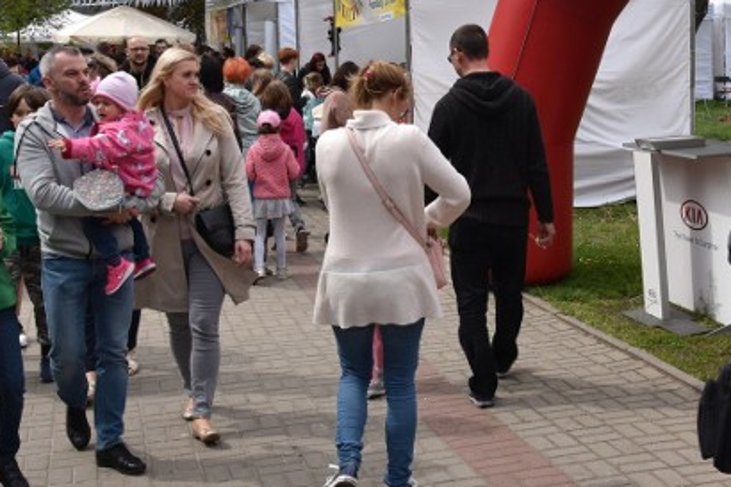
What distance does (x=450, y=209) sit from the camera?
16.3 feet

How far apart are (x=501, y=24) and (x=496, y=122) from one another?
8.22 feet

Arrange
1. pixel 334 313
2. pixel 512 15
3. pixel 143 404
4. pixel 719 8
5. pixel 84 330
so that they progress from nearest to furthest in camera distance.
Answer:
pixel 334 313
pixel 84 330
pixel 143 404
pixel 512 15
pixel 719 8

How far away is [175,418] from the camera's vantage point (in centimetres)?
656

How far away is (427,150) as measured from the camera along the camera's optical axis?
4772 mm

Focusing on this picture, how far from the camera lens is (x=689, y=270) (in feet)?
26.1

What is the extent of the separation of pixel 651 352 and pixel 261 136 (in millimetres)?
4318

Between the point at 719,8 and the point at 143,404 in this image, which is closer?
the point at 143,404

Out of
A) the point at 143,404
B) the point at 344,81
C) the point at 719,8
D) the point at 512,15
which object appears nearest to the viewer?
the point at 143,404

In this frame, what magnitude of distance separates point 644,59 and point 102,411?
355 inches

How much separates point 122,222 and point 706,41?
27.7 metres

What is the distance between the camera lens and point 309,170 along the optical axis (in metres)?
15.3

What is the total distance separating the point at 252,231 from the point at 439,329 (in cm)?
278

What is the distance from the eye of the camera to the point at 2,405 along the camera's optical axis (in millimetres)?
5416

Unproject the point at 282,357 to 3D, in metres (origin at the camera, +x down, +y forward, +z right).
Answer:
(0.72, 7.75, -0.52)

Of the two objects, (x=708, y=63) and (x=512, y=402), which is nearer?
(x=512, y=402)

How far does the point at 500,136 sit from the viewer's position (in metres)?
6.37

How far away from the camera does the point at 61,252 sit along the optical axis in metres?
5.51

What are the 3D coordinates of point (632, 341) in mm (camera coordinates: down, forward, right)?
(630, 7607, 1707)

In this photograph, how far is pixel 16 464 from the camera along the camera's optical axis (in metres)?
5.70

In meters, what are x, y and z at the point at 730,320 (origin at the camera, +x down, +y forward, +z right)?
(0.50, 7.67, 2.37)

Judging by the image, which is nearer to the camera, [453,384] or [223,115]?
[223,115]

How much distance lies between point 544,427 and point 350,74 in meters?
6.07
